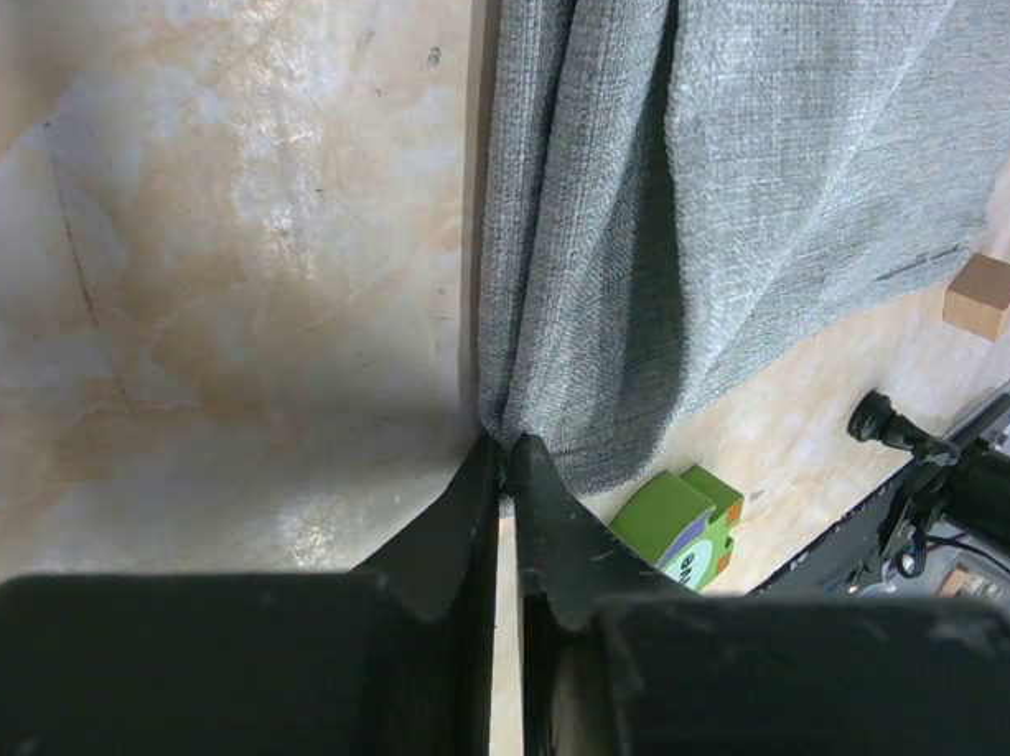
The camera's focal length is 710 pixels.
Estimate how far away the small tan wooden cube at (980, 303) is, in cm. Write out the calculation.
True size ~ 3.4 cm
Edge pixels: (968, 332), (1000, 261)
Size in the image = sqrt((1000 - 968)**2 + (332 - 261)**2) = 78 px
Depth = focal length * true size / size in the image = 710 * 3.4 / 78 = 30.9 cm
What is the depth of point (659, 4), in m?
0.112
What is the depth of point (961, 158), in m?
0.248
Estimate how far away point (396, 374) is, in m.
0.125
